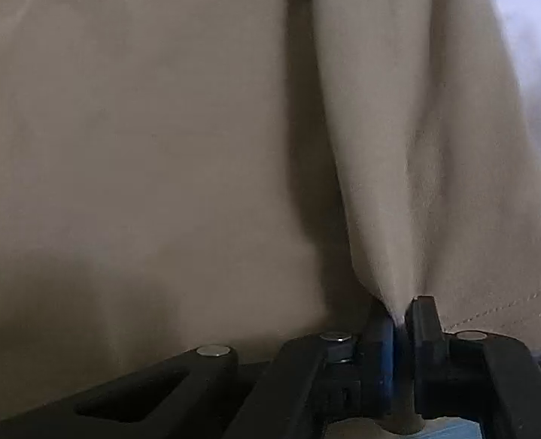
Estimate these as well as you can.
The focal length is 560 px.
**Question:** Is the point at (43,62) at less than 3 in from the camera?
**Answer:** No

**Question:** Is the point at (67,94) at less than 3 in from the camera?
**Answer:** No

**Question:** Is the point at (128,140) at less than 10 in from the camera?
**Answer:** Yes

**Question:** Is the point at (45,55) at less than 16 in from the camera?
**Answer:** Yes

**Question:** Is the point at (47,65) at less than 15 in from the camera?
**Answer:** Yes

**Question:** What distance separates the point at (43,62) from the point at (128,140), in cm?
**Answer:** 3.9 cm

